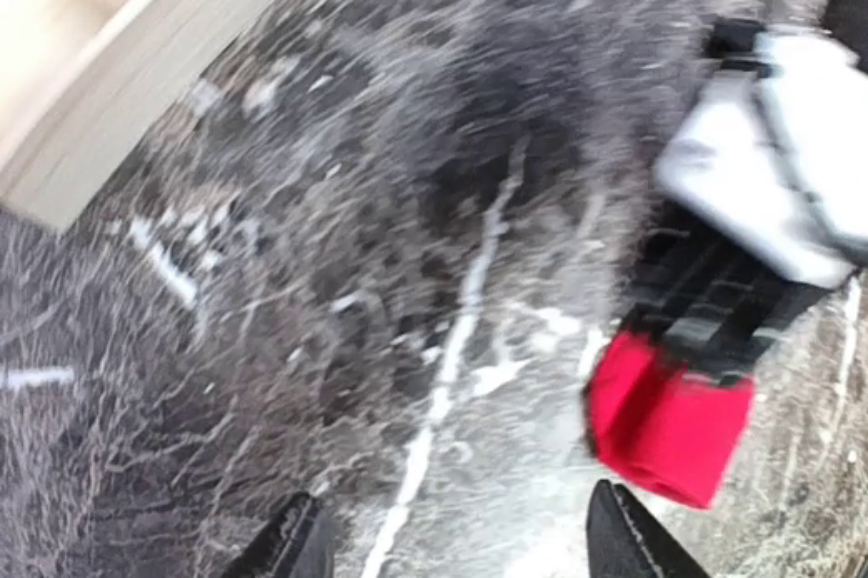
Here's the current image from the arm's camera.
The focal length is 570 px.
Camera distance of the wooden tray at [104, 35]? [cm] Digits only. 14.4
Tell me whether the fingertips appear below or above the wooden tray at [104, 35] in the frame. below
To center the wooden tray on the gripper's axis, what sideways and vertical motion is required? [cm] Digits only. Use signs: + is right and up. -10.5, +7.4
